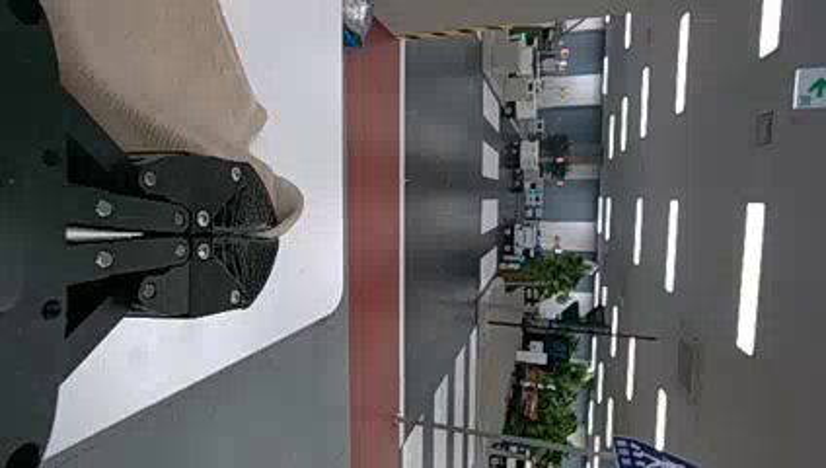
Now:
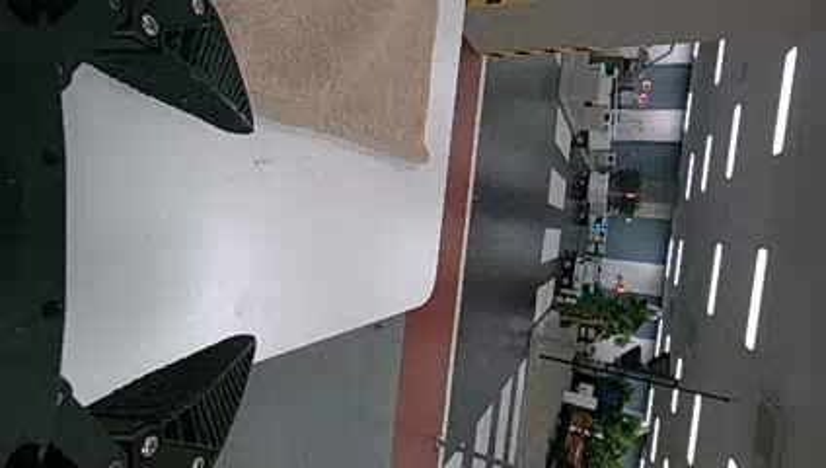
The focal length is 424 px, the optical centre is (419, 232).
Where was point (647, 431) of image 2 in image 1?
[593, 376]
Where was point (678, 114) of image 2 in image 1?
[597, 78]
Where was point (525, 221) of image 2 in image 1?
[461, 195]
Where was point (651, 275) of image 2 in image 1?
[585, 233]
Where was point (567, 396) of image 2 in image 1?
[520, 356]
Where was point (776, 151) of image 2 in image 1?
[678, 110]
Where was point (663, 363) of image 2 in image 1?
[598, 314]
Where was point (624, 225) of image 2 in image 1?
[557, 188]
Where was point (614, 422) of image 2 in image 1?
[564, 372]
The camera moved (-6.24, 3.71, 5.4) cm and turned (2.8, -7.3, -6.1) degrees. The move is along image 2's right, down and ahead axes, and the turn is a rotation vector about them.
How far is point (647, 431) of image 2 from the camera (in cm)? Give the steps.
In image 1: (593, 376)
Lens distortion: small
Corrected for the turn = (593, 376) rotated by (-2.8, 7.3, 6.1) degrees = (645, 432)
Parallax in x = 645 - 647 = -2 px, too small to triangulate
Depth by eye: about 1193.0 cm
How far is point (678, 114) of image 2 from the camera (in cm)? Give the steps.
In image 1: (597, 78)
Lens distortion: small
Corrected for the turn = (597, 78) rotated by (-2.8, 7.3, 6.1) degrees = (676, 115)
Parallax in x = 676 - 678 = -2 px, too small to triangulate
Depth by eye: about 1277.7 cm
